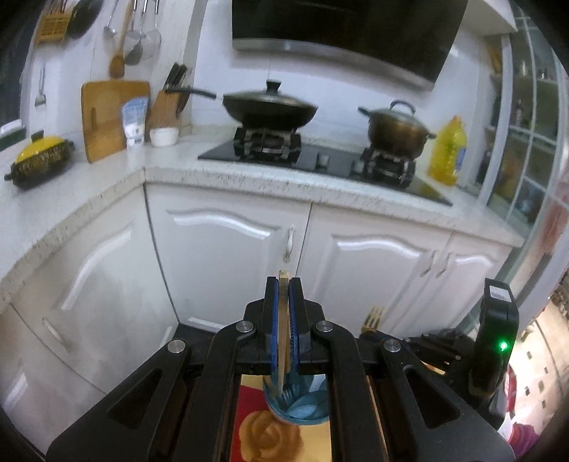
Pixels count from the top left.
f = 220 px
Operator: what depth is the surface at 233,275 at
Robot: Approx. 65.0 cm
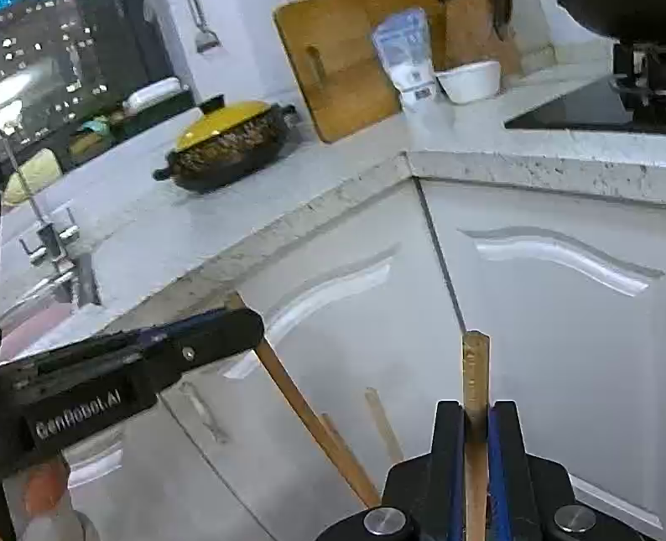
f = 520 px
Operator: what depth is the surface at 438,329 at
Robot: Approx. 84.3 cm
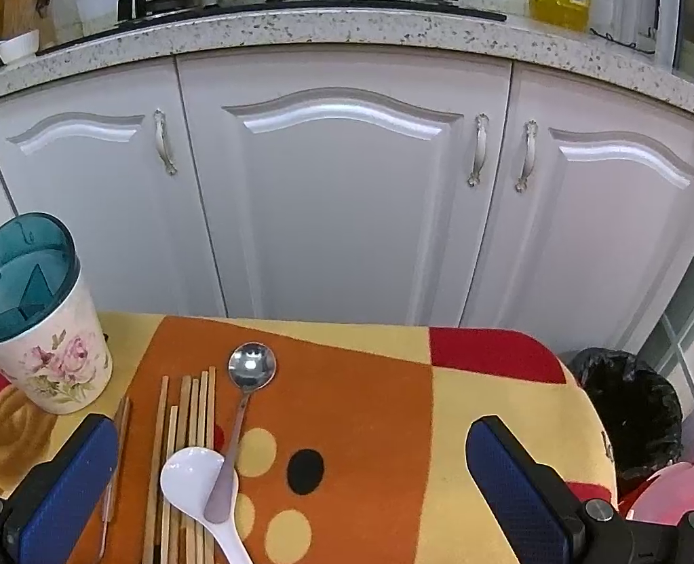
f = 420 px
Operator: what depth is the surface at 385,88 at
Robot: Approx. 49.7 cm
